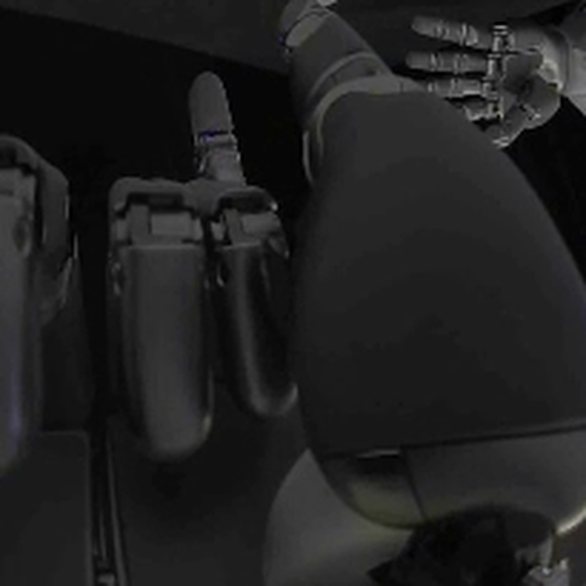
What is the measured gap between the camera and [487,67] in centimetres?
34.3

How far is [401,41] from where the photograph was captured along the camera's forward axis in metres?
0.524

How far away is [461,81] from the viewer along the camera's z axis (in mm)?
358

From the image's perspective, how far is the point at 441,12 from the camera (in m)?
0.438

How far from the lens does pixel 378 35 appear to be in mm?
466

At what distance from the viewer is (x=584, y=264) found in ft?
3.571

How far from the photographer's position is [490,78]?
1.142ft
